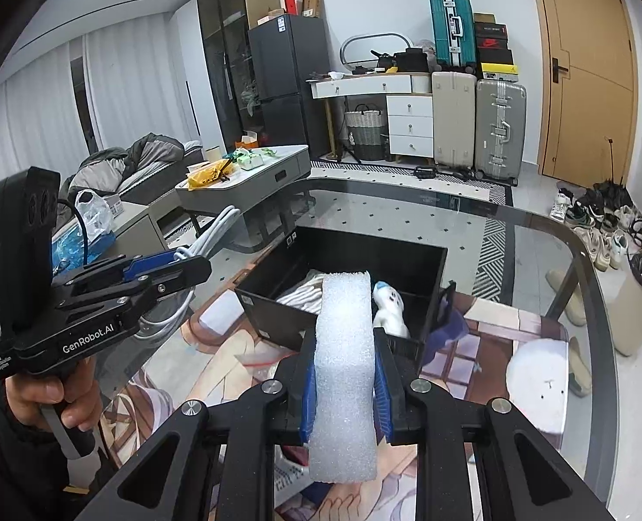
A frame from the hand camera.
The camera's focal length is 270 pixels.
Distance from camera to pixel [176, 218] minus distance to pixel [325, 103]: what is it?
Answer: -0.28 meters
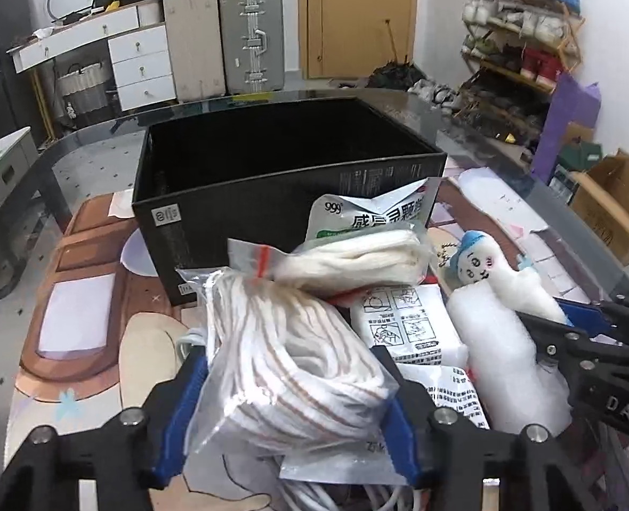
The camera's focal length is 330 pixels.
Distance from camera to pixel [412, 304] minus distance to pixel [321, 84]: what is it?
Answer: -1.96 meters
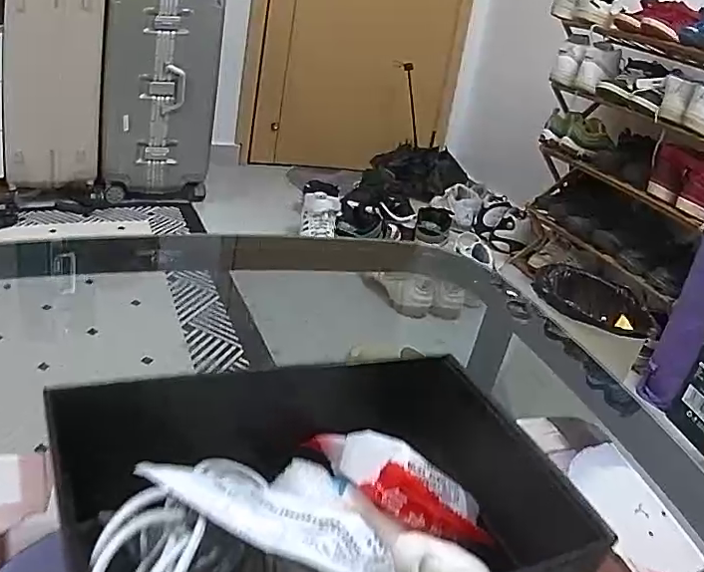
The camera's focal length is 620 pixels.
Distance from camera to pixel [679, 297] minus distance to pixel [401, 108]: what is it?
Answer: -1.22 meters
